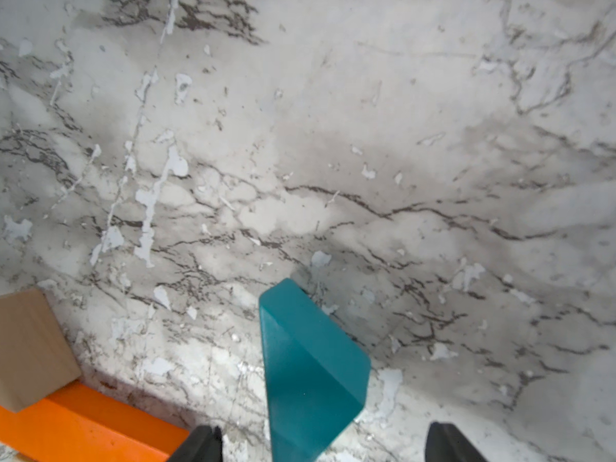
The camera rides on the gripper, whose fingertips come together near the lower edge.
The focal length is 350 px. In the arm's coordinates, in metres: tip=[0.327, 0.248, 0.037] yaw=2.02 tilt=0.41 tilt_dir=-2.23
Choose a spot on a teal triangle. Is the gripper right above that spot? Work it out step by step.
Teal triangle: at (310, 377)
Where the gripper would land: (317, 448)
Error right in the image ≈ -0.002 m
Error up in the image ≈ 0.020 m
Image right, in the arm's axes = (cos(yaw), sin(yaw)) = (cos(2.02), sin(2.02)) = (-0.434, 0.901)
Image up, in the arm's axes = (-sin(yaw), cos(yaw)) = (-0.901, -0.434)
Move = error right × image right + error up × image up = -0.002 × (-0.434, 0.901) + 0.020 × (-0.901, -0.434) = (-0.017, -0.010) m
Target = tip + move = (0.327, 0.248) + (-0.017, -0.010) = (0.310, 0.238) m
Length of the move = √((-0.017)² + (-0.010)²) = 0.01972 m
Lined up (within 0.02 m)? 0.01972 < 0.02, so yes
